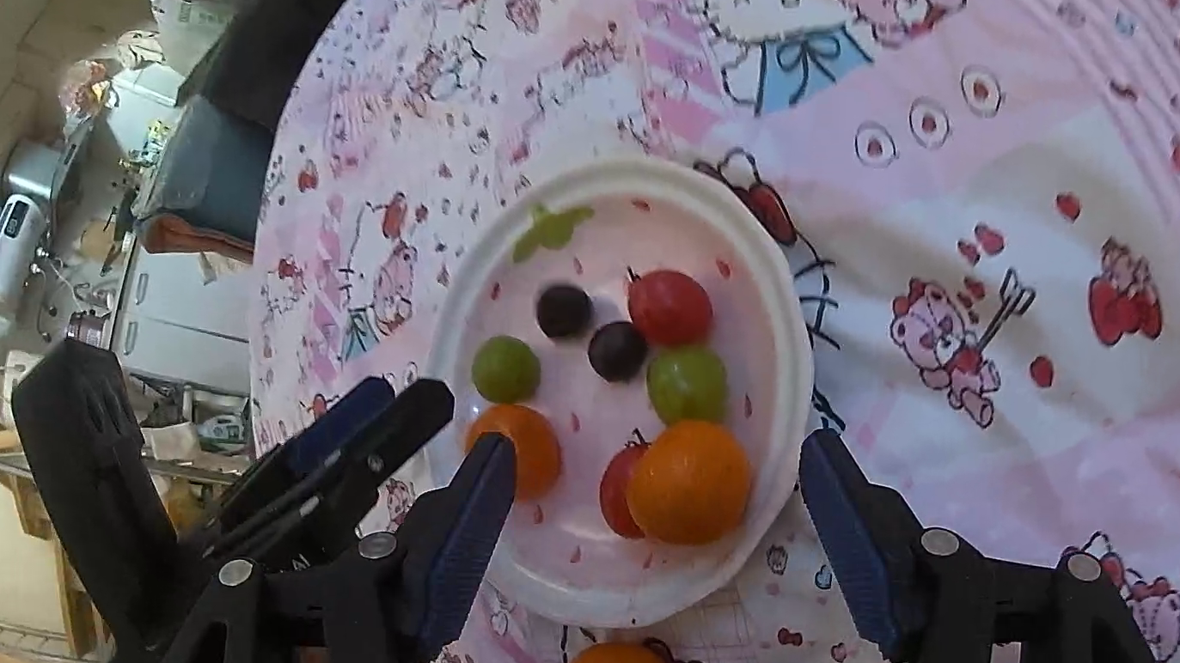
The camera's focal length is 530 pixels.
Query: to bring the plate @ [614, 215] to the orange @ [690, 486], closer to camera or farther from camera?
Result: closer
Query: Should the plate @ [614, 215] go down or up in the frame in order to reach the orange @ [690, 486]?
Result: down
Query: Is the width of the orange @ [690, 486] shorter than 0.088 meters? True or false?
Result: true
